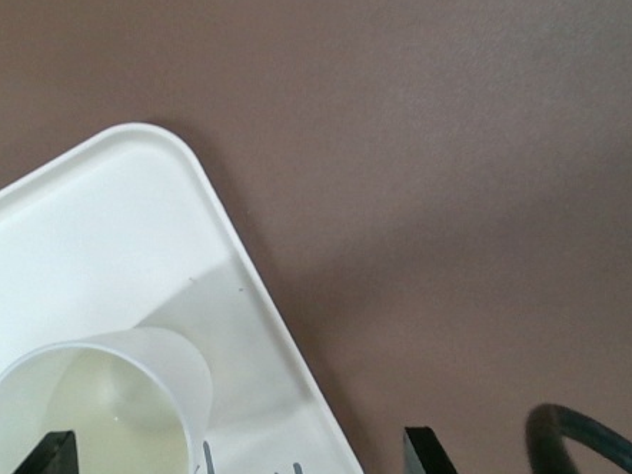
[INFO] the cup at (95, 449) distance (gripper tips): 107 millimeters.
[INFO] side shift to align with the tray at (30, 263): Left 107 millimeters.
[INFO] fingers-to-tray at (30, 263) vertical offset, gripper frame: Up 34 millimeters.
